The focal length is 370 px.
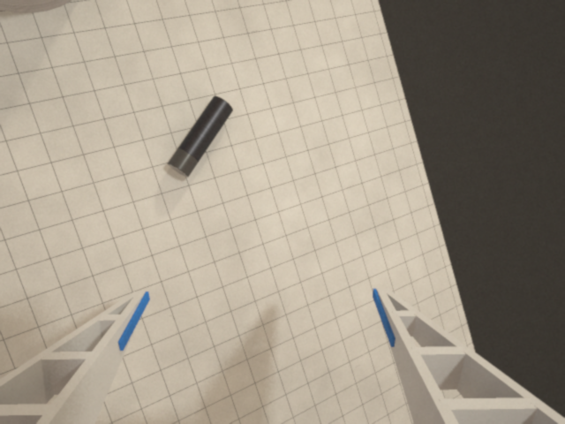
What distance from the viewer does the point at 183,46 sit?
0.23 metres

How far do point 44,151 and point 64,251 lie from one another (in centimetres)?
5.6

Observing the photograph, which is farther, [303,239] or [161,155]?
[303,239]

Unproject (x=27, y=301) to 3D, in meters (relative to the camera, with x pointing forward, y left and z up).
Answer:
(0.198, 0.136, -0.048)

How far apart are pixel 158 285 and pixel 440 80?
117.8 cm

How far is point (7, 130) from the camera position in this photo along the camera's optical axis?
196 millimetres

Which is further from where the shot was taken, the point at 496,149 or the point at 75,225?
the point at 496,149

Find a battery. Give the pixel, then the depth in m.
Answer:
(200,136), 0.214 m

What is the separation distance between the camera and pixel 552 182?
130.0 cm

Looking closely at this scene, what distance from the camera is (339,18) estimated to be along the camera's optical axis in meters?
0.26

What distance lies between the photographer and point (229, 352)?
232 millimetres

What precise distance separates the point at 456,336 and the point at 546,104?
136.2 centimetres

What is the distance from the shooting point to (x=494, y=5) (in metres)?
1.23

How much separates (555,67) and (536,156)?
13.29 inches

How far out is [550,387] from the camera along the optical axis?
1.28m

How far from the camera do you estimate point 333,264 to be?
0.841 ft

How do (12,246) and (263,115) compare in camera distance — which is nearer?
(12,246)

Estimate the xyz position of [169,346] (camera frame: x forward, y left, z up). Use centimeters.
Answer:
(22.1, 6.8, -8.0)
